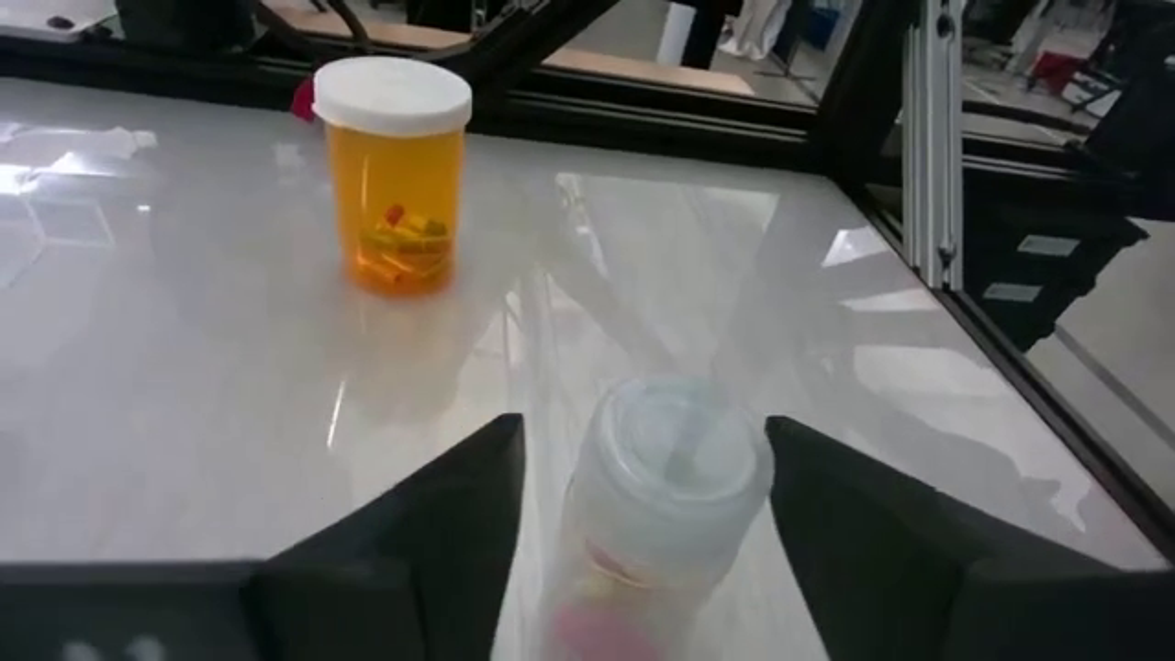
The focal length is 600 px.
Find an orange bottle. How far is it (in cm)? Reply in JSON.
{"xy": [390, 175], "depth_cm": 18.0}
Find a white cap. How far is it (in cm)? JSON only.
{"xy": [671, 485], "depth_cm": 11.4}
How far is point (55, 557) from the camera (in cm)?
12.5
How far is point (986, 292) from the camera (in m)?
0.423
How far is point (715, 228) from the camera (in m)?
0.289
